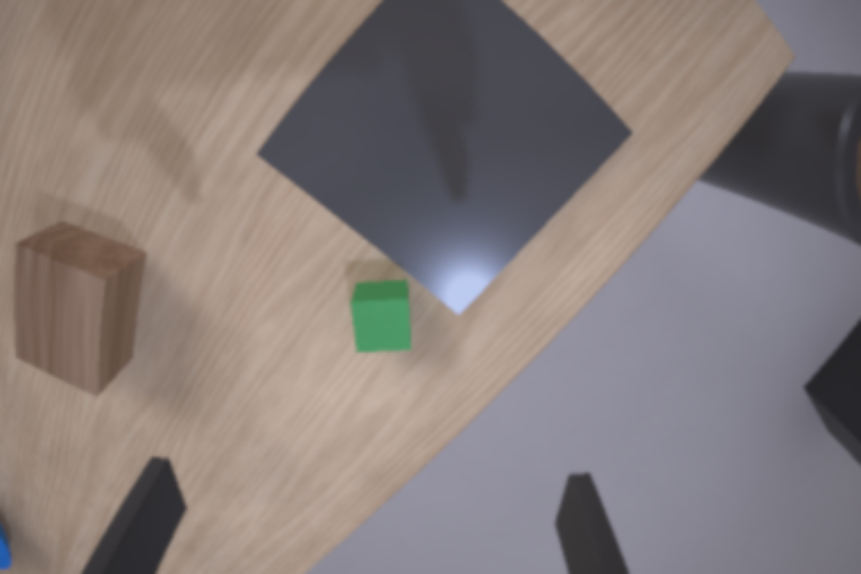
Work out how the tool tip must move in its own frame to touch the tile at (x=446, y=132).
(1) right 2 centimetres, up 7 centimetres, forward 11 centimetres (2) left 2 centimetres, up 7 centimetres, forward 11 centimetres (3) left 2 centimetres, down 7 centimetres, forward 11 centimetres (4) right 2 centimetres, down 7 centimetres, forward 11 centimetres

(1) right 2 centimetres, up 7 centimetres, forward 11 centimetres

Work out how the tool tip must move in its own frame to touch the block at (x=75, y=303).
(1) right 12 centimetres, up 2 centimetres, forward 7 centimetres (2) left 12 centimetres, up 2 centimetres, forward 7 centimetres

(2) left 12 centimetres, up 2 centimetres, forward 7 centimetres

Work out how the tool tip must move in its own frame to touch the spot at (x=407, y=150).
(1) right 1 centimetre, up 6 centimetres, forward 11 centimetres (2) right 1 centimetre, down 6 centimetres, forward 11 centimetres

(1) right 1 centimetre, up 6 centimetres, forward 11 centimetres

